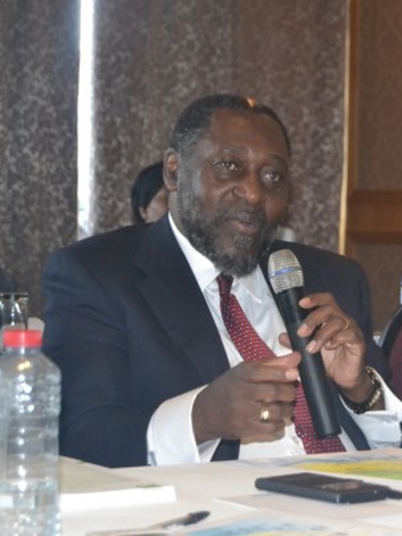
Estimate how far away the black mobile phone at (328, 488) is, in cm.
249.8
